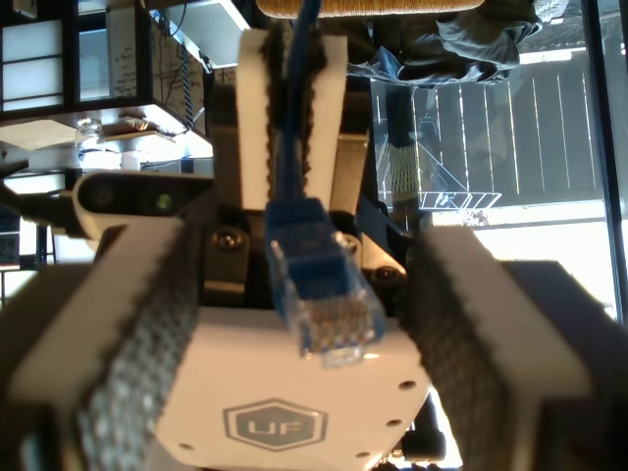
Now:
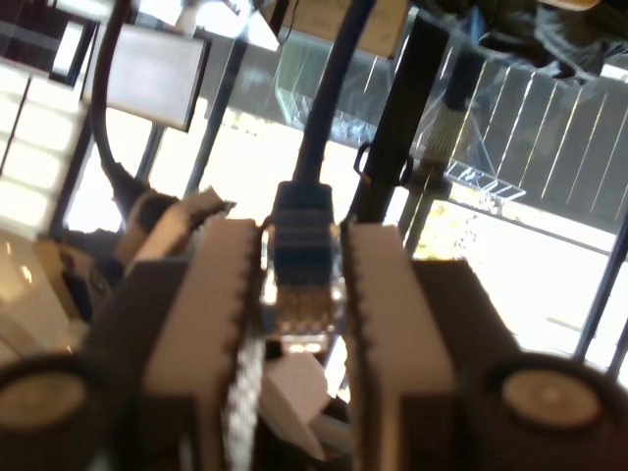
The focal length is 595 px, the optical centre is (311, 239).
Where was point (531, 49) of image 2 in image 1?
[447, 64]
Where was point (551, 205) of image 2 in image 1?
[530, 197]
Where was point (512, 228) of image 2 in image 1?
[505, 231]
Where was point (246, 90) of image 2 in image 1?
hidden
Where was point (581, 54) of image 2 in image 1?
[493, 49]
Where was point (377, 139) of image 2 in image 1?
hidden
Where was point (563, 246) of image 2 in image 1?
[559, 229]
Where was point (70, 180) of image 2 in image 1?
hidden
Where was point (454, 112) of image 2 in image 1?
[404, 149]
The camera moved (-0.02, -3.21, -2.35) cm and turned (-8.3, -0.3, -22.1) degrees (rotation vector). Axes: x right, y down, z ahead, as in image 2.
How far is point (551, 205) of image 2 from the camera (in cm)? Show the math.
In image 1: (530, 197)
Lens distortion: small
With the camera's turn undone = (530, 197) rotated by (8.3, 0.3, 22.1) degrees = (552, 199)
Disparity in y = 199 - 205 = -6 px, too small to triangulate
Depth by eye ~ 256.6 cm
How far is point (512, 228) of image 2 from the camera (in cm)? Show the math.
In image 1: (505, 231)
Lens distortion: small
With the camera's turn undone = (505, 231) rotated by (8.3, 0.3, 22.1) degrees = (514, 221)
Disparity in y = 221 - 228 = -7 px, too small to triangulate
Depth by eye ~ 260.1 cm
